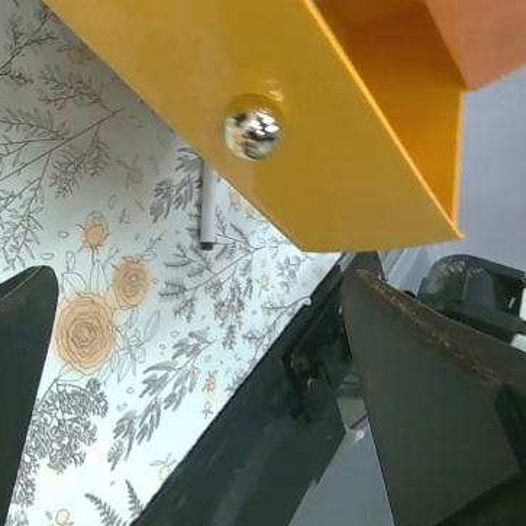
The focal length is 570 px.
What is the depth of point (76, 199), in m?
0.31
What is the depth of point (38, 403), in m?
0.28
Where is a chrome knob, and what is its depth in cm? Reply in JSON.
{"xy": [251, 129], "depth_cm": 19.5}
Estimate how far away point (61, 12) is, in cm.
18.6
